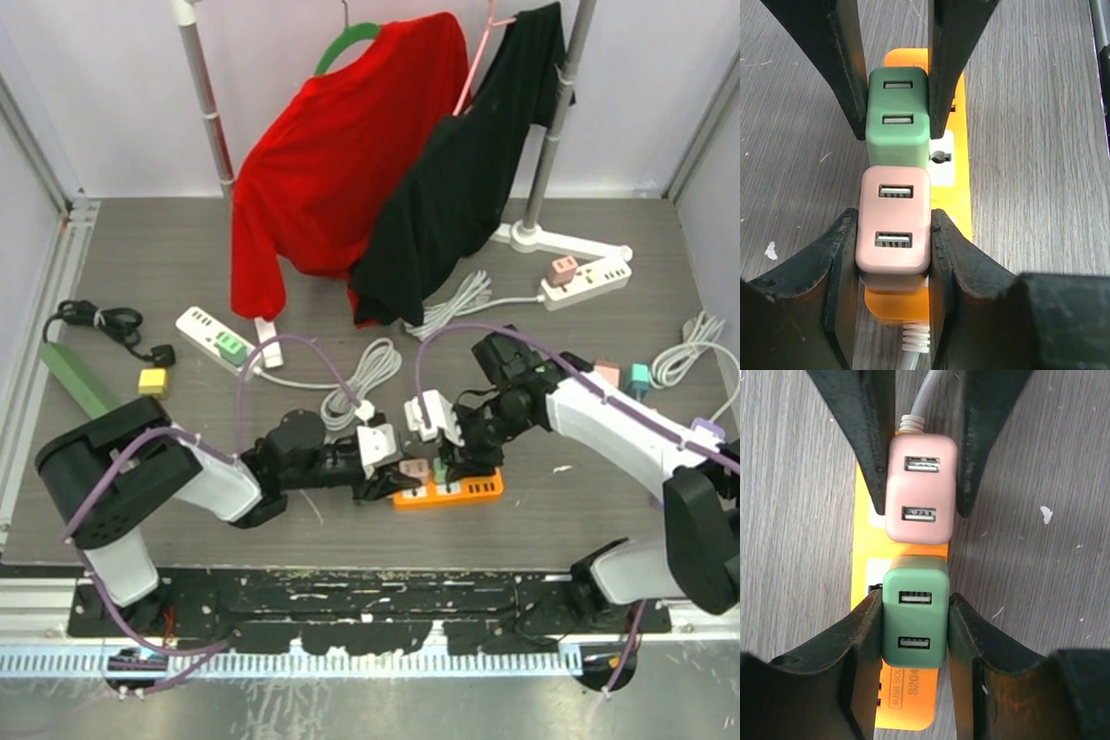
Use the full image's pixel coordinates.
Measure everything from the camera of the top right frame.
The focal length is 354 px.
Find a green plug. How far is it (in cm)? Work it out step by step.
Position in the image: (897, 128)
Edge pixels: (867, 117), (929, 117)
Size in the image = 929 - 867 = 62 px
Real size ≈ 2.4 cm
Distance = focal length × real size / size in the image = 354 × 2.4 / 62 = 13.7 cm
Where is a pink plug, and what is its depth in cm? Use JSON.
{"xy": [894, 215], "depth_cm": 12.2}
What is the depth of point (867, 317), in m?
0.18
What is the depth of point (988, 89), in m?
0.24
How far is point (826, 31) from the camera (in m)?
0.10
